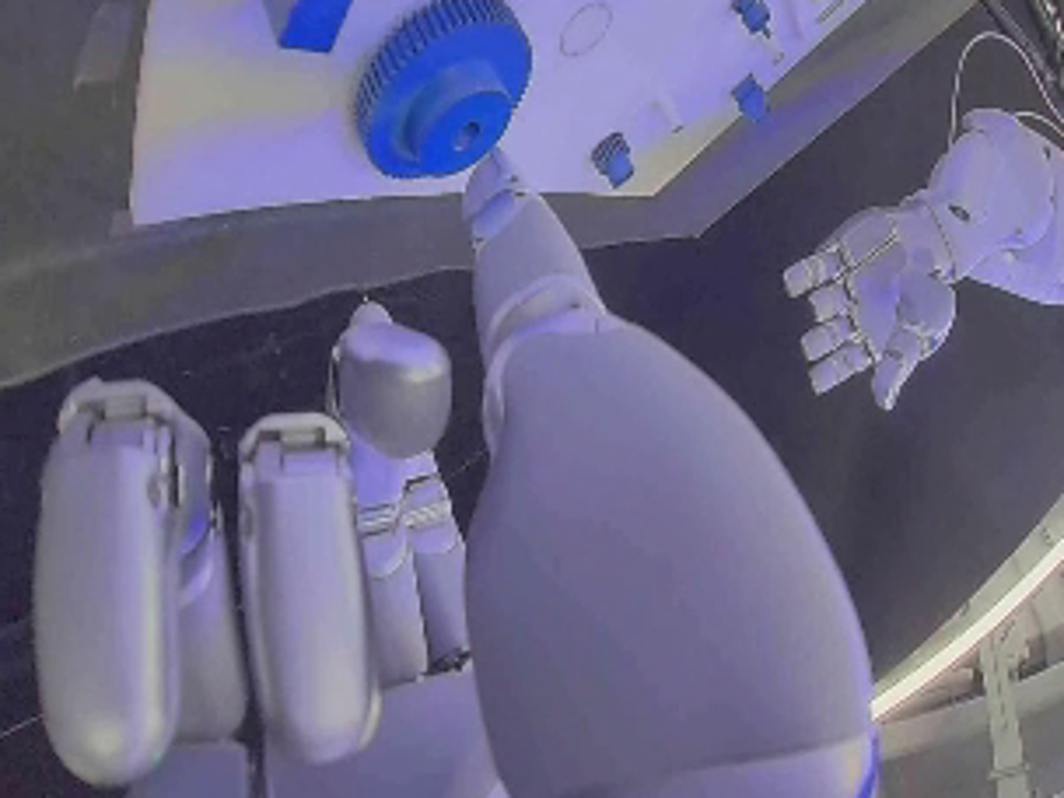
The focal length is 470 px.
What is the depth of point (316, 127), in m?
0.137
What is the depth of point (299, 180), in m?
0.153
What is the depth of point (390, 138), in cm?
13.9
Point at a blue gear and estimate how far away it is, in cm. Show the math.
Position in the image: (439, 92)
Opposite edges: (374, 159), (515, 18)
Span in the image = √((515 − 374)² + (159 − 18)²) = 199 px
True span ≈ 5.7 cm
Distance from the camera = focal length × true span / span in the image = 470 × 5.7 / 199 = 13.5 cm
